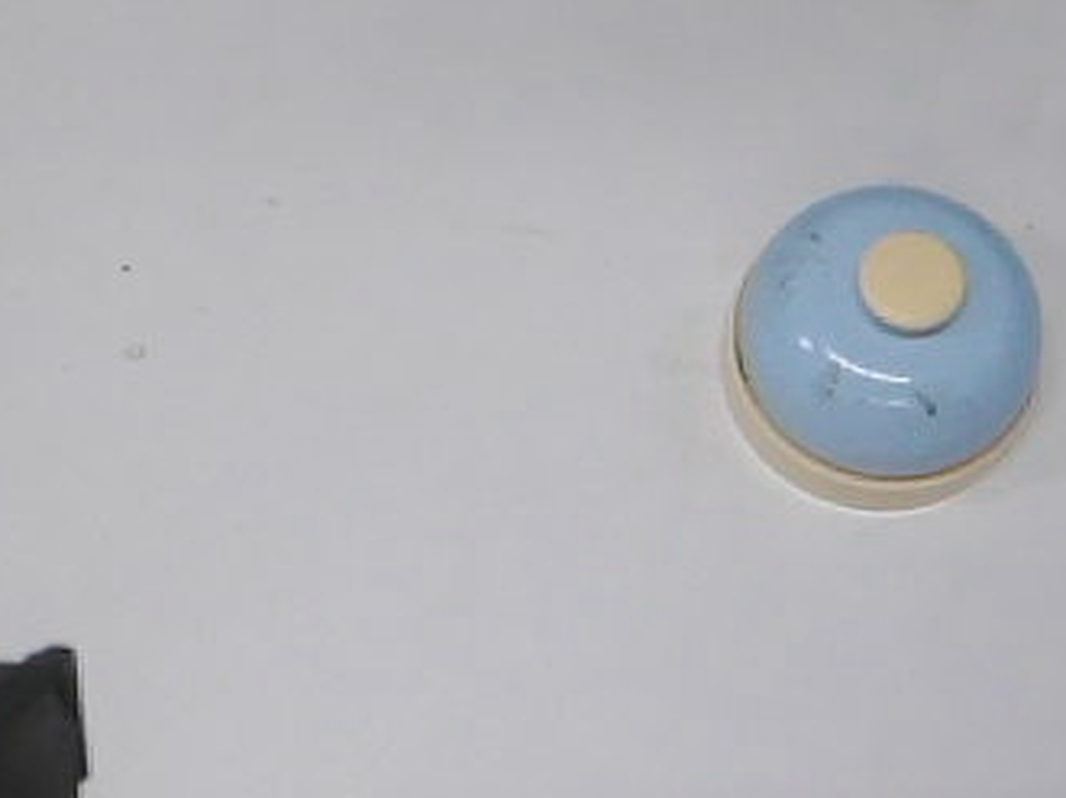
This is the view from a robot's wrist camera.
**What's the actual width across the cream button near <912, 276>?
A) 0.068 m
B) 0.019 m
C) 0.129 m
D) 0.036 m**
B

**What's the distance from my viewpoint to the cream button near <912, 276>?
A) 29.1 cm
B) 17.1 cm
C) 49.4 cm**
A

